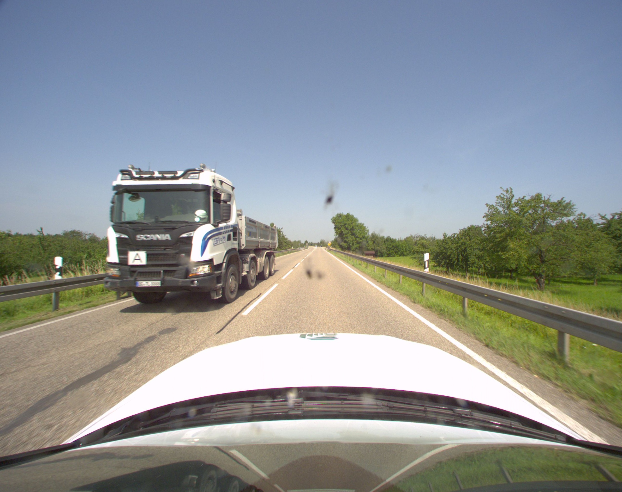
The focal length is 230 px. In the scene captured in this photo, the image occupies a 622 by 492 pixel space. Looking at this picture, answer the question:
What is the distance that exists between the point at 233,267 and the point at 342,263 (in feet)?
44.2

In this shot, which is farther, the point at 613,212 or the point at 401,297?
the point at 613,212

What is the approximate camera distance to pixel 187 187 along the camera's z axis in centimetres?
621

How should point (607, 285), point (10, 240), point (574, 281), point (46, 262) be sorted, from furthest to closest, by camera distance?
point (574, 281)
point (607, 285)
point (46, 262)
point (10, 240)

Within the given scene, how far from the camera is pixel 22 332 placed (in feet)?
13.9

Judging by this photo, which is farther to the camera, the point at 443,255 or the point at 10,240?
the point at 443,255

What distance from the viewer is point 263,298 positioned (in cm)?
674

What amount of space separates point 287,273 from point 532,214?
2544cm

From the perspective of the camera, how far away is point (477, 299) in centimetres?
445

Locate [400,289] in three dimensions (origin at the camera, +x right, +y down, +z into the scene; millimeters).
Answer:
(2837, 1468, 7756)

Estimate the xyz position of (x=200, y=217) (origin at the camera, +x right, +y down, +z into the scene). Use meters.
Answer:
(-3.94, -0.93, 8.02)

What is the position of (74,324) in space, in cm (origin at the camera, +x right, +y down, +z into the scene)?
(-477, 157, 462)

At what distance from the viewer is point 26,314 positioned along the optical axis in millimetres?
5882

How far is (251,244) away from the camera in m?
8.46

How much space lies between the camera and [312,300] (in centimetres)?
646

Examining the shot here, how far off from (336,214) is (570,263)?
132ft

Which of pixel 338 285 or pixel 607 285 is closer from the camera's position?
pixel 338 285

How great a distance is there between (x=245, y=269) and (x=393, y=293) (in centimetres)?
481

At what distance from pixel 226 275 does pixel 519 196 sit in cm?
2745

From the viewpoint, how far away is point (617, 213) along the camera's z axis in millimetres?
37536

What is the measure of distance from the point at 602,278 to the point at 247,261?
2007 inches

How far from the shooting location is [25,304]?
6.48m

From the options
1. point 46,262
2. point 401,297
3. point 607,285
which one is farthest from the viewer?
point 607,285
